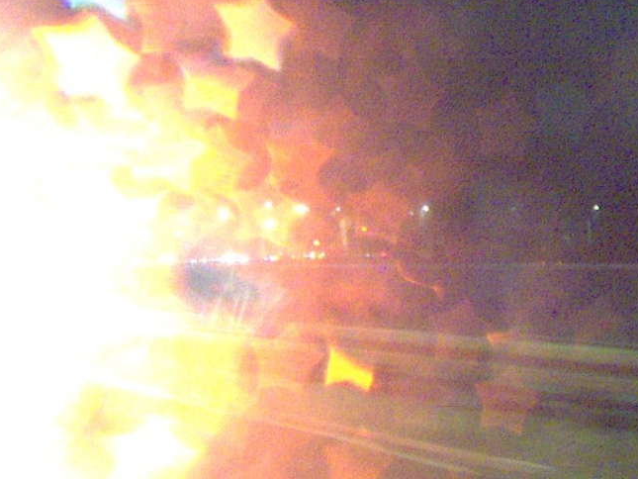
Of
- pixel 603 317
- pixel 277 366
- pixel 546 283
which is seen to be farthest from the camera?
pixel 277 366

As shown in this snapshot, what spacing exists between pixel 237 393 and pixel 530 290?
3.40 metres

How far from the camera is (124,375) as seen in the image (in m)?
9.05

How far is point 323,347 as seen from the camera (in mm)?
9422

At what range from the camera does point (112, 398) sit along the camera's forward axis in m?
9.08

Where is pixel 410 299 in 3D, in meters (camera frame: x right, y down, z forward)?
(1.21, 0.77, 13.17)

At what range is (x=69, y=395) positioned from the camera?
8741 millimetres

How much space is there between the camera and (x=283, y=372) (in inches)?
445

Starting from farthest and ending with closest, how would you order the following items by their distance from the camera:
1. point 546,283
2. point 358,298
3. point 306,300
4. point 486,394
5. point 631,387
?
point 306,300 → point 358,298 → point 546,283 → point 486,394 → point 631,387

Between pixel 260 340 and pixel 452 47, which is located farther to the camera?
pixel 260 340

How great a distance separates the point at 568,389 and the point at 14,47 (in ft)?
15.2

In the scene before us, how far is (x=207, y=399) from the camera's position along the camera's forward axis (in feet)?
34.0

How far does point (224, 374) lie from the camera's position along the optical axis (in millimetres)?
11375

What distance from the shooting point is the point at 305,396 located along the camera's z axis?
31.7 ft

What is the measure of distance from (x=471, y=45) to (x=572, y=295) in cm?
868

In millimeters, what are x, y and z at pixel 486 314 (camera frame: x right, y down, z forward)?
(2016, 889, 11909)

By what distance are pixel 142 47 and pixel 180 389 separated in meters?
8.62

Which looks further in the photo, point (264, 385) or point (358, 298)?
point (358, 298)

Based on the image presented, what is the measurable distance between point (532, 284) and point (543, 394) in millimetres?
2969

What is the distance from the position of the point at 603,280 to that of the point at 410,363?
123 inches

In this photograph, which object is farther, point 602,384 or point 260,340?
point 260,340

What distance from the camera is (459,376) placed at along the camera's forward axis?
7.82 meters

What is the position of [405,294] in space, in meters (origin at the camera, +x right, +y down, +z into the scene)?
(1.15, 0.71, 13.32)
